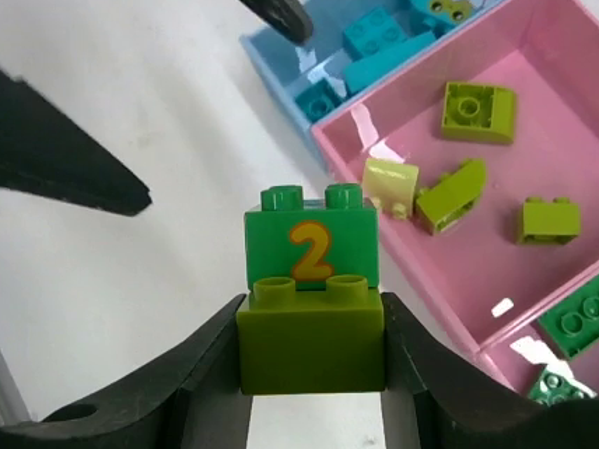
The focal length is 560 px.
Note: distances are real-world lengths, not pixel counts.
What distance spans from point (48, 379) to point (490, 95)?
1.145 feet

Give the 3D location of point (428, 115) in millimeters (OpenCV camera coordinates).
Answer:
(88, -74, 371)

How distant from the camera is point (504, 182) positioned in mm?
351

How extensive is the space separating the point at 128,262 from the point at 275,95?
6.02 inches

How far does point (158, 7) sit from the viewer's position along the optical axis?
439 millimetres

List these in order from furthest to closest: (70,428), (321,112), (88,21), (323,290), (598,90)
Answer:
(88,21) → (321,112) → (598,90) → (323,290) → (70,428)

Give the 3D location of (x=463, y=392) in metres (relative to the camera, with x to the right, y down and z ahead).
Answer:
(0.024, 0.025, 0.079)

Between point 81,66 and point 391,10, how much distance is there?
23.9 centimetres

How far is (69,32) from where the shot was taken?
448 mm

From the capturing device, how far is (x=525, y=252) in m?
0.338

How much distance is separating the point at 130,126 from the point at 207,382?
0.356m

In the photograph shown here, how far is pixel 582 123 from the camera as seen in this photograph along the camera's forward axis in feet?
1.149

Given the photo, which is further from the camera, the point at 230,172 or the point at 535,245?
the point at 230,172

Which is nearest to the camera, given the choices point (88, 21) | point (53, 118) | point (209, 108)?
point (53, 118)

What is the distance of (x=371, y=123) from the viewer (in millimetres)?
343

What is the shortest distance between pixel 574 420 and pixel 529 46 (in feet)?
1.249

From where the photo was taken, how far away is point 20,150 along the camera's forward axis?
15.8 centimetres

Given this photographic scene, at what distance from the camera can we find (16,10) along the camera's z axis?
18.25 inches

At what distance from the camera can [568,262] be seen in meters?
0.330

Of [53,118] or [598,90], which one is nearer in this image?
[53,118]

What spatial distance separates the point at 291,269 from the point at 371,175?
19.9 centimetres

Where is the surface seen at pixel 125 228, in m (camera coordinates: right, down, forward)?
(-0.122, 0.003, 0.397)

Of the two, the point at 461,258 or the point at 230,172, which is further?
the point at 230,172
